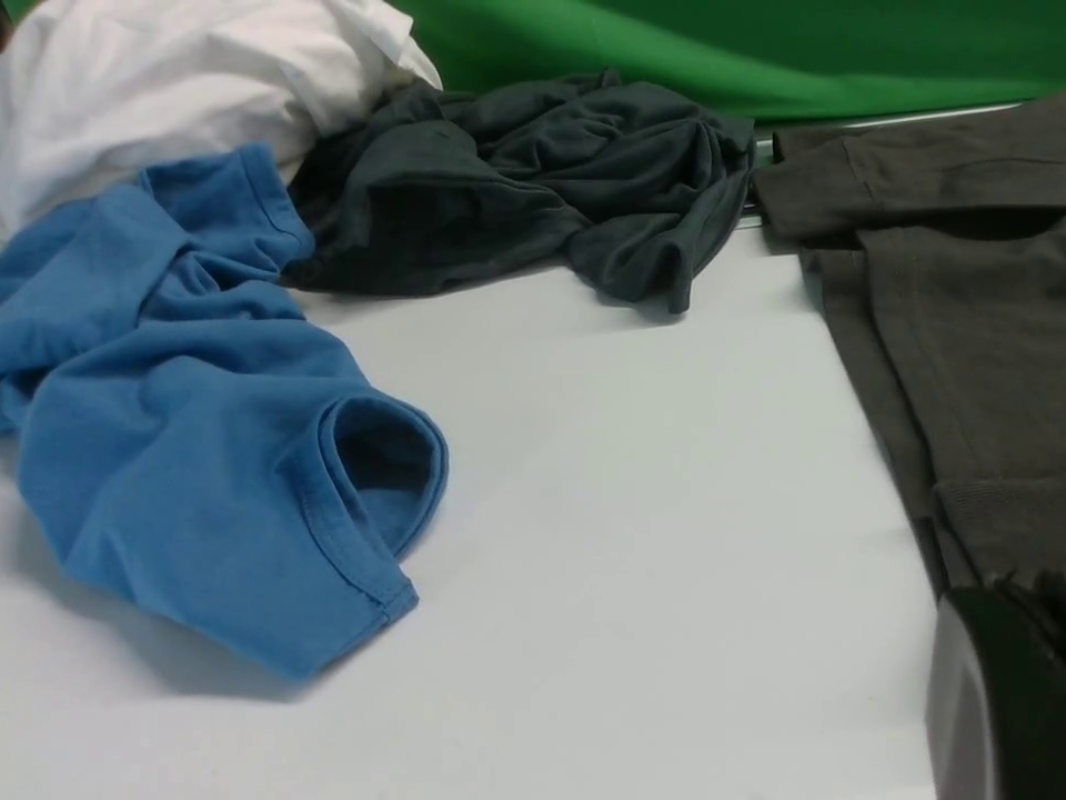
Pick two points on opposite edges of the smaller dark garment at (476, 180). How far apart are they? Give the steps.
True size ~ 23.4 cm
Edge pixels: (300, 170), (743, 197)
Size in pixels = sqrt((743 - 300)**2 + (197 - 170)**2) = 444 px
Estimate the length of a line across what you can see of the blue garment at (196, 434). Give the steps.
True size ~ 12.7 cm
Edge pixels: (43, 527), (343, 345)
Size in pixels = sqrt((343 - 43)**2 + (527 - 345)**2) = 351 px
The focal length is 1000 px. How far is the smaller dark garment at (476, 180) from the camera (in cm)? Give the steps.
Distance = focal length * true size / size in pixels = 1000 * 23.4 / 444 = 52.7 cm
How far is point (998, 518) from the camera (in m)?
0.333
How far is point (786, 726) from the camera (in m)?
0.280
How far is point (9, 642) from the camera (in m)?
0.332
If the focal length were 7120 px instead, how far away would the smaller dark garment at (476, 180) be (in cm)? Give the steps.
Distance = focal length * true size / size in pixels = 7120 * 23.4 / 444 = 375.2 cm
